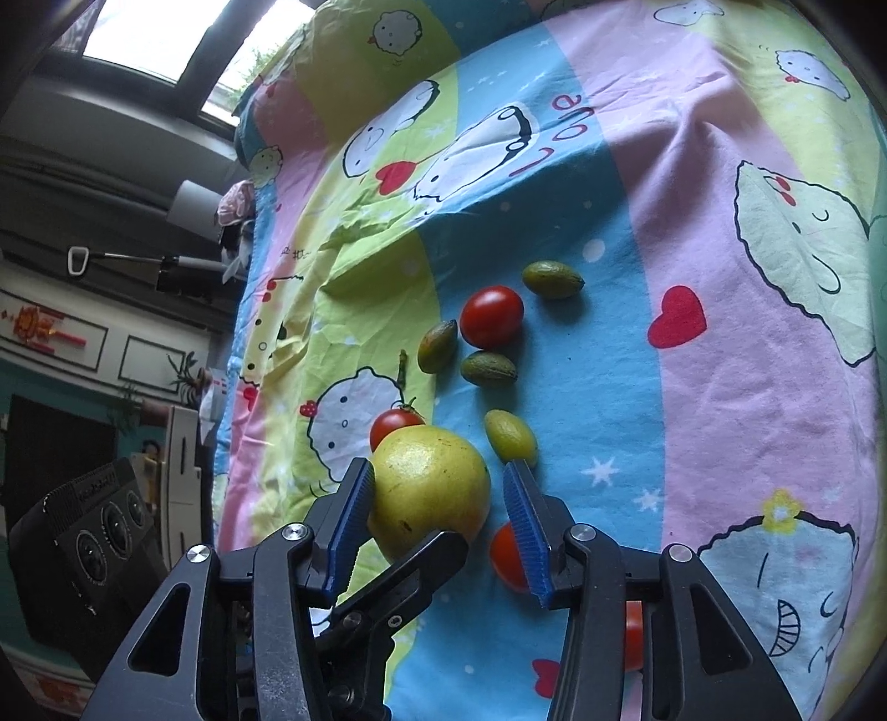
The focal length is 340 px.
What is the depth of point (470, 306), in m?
0.16
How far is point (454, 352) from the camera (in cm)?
18.9
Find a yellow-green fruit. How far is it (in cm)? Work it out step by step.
Position in the image: (510, 438)
Edges: (492, 448), (530, 429)
Span in pixels = √((530 − 492)² + (448 − 429)²) = 42 px
True span ≈ 1.8 cm
Distance from the camera = focal length × true span ÷ span in pixels = 340 × 1.8 ÷ 42 = 14.6 cm
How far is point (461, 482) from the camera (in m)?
0.12
